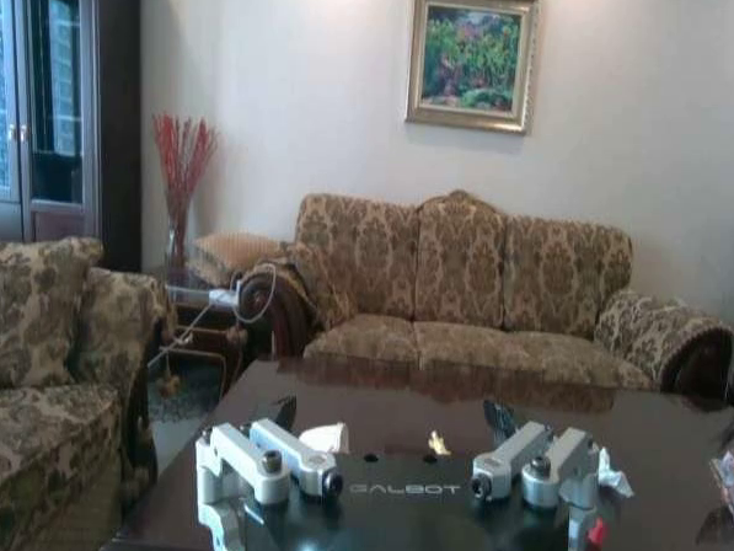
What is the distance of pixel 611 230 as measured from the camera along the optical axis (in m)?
2.390

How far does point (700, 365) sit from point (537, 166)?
1.275 metres

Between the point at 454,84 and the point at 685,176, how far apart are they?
1608mm

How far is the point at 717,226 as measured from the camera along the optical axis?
2627 mm

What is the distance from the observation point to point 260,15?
8.746 ft

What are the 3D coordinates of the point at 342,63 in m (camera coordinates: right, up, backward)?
(-0.164, 1.064, -2.667)

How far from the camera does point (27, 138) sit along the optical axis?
2.385 meters

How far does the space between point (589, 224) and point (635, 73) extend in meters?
0.869

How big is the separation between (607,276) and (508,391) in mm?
1412

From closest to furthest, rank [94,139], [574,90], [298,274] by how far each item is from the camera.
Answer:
1. [298,274]
2. [94,139]
3. [574,90]

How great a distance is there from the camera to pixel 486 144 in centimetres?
266.9

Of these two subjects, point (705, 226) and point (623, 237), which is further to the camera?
point (705, 226)

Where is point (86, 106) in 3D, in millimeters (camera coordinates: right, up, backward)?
(-1638, 741, -2336)

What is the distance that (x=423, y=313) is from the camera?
2.406 meters

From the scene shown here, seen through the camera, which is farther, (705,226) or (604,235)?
(705,226)

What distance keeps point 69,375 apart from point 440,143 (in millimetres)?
2214

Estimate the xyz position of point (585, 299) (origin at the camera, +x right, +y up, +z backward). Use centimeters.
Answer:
(130.1, -10.6, -235.0)

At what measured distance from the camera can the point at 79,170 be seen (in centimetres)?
243.6

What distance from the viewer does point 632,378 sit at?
178.0 centimetres

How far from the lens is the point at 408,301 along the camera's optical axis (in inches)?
95.17

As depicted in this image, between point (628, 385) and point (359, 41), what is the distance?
2155mm

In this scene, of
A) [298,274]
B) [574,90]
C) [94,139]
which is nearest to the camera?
[298,274]

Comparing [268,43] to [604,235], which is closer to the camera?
[604,235]
